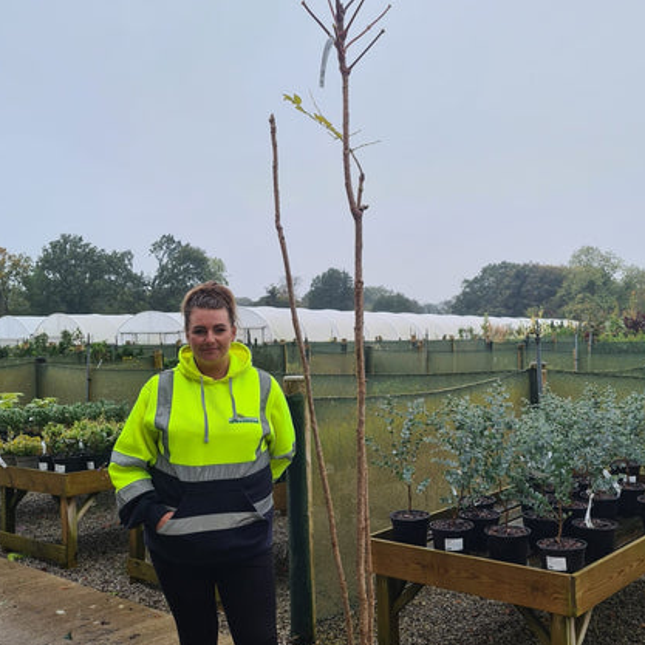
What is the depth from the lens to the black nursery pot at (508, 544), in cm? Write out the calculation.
Opposite edges: (486, 543), (529, 543)
True size parallel to the image plane ≈ 17.8 cm
Apparent size = 529 − 486 = 43 px
Focal length ≈ 770 px
Depth = focal length × true size ÷ apparent size = 770 × 17.8 ÷ 43 = 318.7 cm
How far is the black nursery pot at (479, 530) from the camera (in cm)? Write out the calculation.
Opposite edges: (482, 506), (482, 552)
True size parallel to the image plane ≈ 20.6 cm
Apparent size = 552 − 506 = 46 px
Depth = focal length × true size ÷ apparent size = 770 × 20.6 ÷ 46 = 344.8 cm
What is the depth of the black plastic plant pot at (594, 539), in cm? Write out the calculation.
Opposite edges: (570, 529), (617, 529)
True size parallel to the image plane ≈ 20.6 cm
Apparent size = 617 − 570 = 47 px
Depth = focal length × true size ÷ apparent size = 770 × 20.6 ÷ 47 = 337.5 cm
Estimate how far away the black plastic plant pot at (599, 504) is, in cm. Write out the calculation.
Opposite edges: (579, 500), (618, 500)
True size parallel to the image plane ≈ 19.6 cm
Apparent size = 618 − 579 = 39 px
Depth = focal length × true size ÷ apparent size = 770 × 19.6 ÷ 39 = 387.0 cm
